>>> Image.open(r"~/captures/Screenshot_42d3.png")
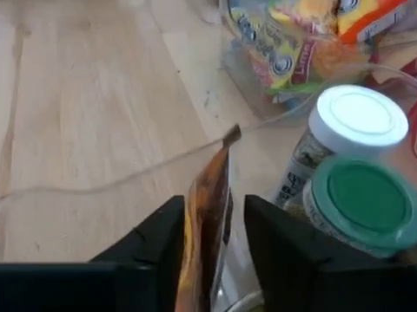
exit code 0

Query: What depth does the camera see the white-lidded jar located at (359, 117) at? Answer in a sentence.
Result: Relative to the camera, the white-lidded jar located at (359, 117) sits at a depth of 0.151 m.
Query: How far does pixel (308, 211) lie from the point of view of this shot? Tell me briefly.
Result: Pixel (308, 211) has a depth from the camera of 0.122 m.
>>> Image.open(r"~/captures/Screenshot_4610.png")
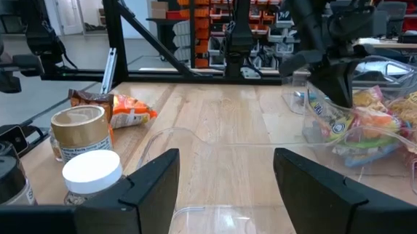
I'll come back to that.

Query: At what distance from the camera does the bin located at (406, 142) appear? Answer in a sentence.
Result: The estimated depth of the bin located at (406, 142) from the camera is 0.323 m.
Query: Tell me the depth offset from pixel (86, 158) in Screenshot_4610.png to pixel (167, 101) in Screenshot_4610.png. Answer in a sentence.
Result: The range offset of pixel (167, 101) in Screenshot_4610.png beyond pixel (86, 158) in Screenshot_4610.png is 0.411 m.
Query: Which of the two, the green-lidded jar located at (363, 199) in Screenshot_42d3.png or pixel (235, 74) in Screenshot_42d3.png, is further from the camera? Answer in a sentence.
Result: Of the green-lidded jar located at (363, 199) in Screenshot_42d3.png and pixel (235, 74) in Screenshot_42d3.png, the camera is farther from pixel (235, 74) in Screenshot_42d3.png.
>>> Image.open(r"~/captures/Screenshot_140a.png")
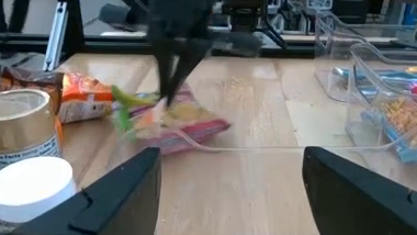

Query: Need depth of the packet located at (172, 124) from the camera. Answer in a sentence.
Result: The packet located at (172, 124) is at a depth of 0.424 m.
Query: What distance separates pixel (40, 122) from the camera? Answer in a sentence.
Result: In this image, the depth of pixel (40, 122) is roughly 0.269 m.
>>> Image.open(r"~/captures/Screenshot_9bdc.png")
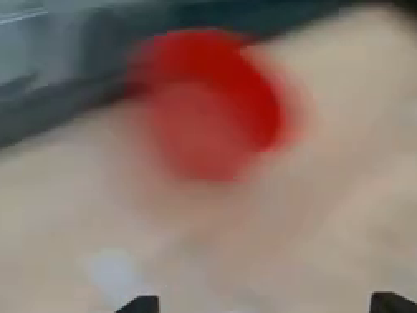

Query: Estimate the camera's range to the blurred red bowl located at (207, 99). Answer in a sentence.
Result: Looking through the camera, the blurred red bowl located at (207, 99) is about 0.414 m away.
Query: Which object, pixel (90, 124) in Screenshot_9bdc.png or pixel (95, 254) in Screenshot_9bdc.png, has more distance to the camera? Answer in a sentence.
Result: In terms of distance to the camera, between pixel (90, 124) in Screenshot_9bdc.png and pixel (95, 254) in Screenshot_9bdc.png the larger belongs to pixel (90, 124) in Screenshot_9bdc.png.
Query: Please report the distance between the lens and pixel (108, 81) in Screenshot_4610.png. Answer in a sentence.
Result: The range from the camera to pixel (108, 81) in Screenshot_4610.png is 0.685 m.
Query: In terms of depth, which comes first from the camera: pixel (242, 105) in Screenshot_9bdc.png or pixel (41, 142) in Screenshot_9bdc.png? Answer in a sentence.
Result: For pixel (242, 105) in Screenshot_9bdc.png versus pixel (41, 142) in Screenshot_9bdc.png, closer to the camera is pixel (41, 142) in Screenshot_9bdc.png.
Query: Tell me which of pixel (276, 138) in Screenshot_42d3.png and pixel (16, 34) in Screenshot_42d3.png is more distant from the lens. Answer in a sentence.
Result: Looking at pixel (276, 138) in Screenshot_42d3.png and pixel (16, 34) in Screenshot_42d3.png, the one further back is pixel (16, 34) in Screenshot_42d3.png.
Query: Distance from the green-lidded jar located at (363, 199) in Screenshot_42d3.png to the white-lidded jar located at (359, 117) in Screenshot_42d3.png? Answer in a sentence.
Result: The actual distance between the white-lidded jar located at (359, 117) in Screenshot_42d3.png and the green-lidded jar located at (363, 199) in Screenshot_42d3.png is close to 0.052 m.
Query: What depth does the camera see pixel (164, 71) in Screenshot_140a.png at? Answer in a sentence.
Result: Pixel (164, 71) in Screenshot_140a.png lies at roughly 0.395 m from the camera.
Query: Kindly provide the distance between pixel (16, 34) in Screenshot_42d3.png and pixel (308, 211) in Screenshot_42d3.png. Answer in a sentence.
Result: The direct distance between pixel (16, 34) in Screenshot_42d3.png and pixel (308, 211) in Screenshot_42d3.png works out to 0.460 m.
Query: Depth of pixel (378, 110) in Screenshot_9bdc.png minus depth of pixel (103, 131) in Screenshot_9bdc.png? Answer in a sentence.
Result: From the viewpoint, pixel (378, 110) in Screenshot_9bdc.png is farther than pixel (103, 131) in Screenshot_9bdc.png by approximately 0.144 m.
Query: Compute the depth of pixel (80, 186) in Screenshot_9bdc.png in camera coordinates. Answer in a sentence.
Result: In camera coordinates, pixel (80, 186) in Screenshot_9bdc.png has a depth of 0.339 m.
